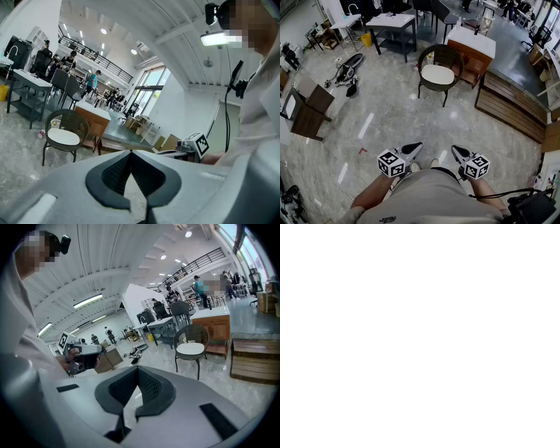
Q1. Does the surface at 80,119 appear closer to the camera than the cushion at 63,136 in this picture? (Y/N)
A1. N

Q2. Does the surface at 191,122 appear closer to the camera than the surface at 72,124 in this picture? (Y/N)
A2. N

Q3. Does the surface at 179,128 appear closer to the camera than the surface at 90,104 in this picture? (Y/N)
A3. N

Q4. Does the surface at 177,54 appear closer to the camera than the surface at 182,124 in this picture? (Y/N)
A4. Y

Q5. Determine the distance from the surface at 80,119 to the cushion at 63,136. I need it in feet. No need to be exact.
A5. 1

